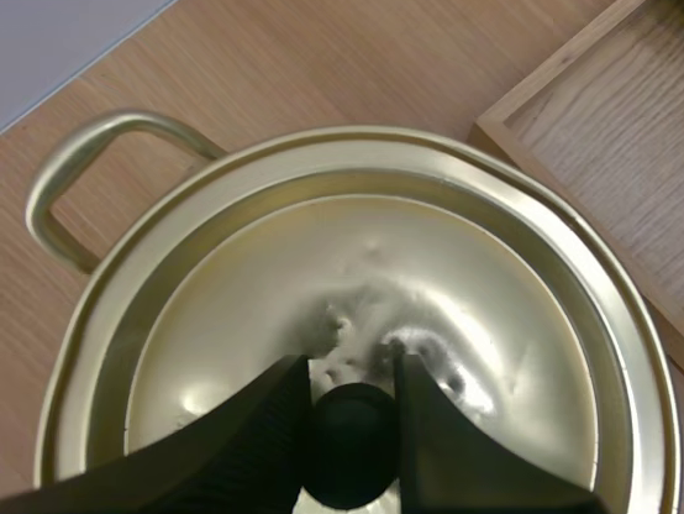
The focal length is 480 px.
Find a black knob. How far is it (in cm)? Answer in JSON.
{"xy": [352, 447], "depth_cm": 11.0}
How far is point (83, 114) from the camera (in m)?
0.220
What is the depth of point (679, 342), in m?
0.187
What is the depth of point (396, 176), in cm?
13.9
